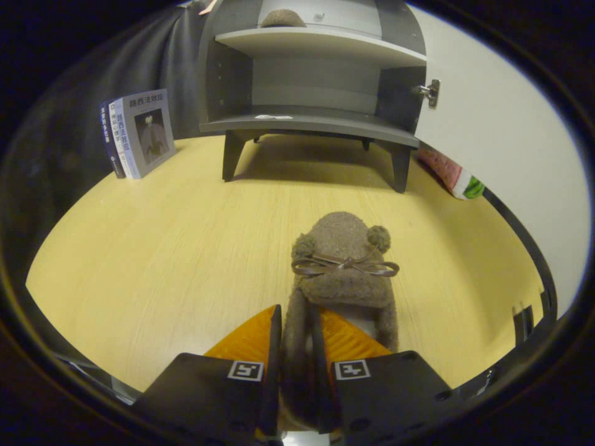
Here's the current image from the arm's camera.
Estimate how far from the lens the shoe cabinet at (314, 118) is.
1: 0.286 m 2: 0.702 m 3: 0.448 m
1
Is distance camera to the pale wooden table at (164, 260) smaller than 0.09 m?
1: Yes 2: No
2
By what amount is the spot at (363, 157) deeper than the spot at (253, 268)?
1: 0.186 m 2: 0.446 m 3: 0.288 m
3
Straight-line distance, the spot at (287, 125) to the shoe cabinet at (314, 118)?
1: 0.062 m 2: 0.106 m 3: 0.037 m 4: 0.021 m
1
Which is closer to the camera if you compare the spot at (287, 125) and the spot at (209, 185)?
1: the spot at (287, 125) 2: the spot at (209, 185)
1
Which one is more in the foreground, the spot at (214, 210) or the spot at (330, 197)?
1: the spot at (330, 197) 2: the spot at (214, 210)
2
